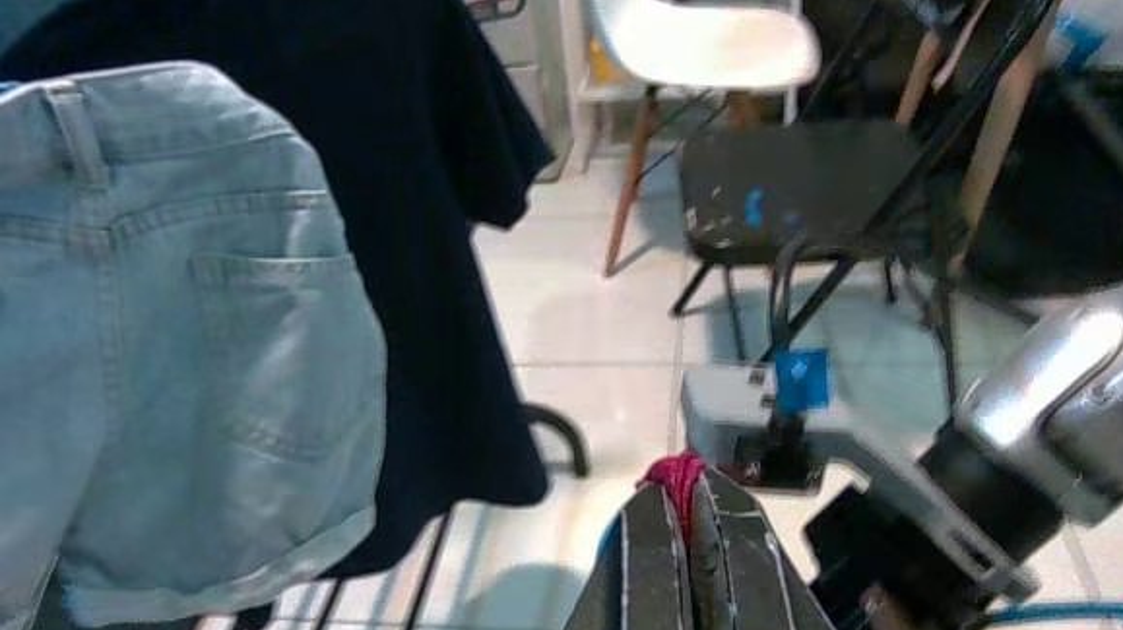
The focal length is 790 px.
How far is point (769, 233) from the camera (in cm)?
103.2
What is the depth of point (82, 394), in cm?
39.5
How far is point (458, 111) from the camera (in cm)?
66.6
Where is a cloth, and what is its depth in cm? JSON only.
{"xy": [191, 342], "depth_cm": 43.4}
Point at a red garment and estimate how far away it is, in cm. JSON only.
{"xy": [679, 470], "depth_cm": 10.5}
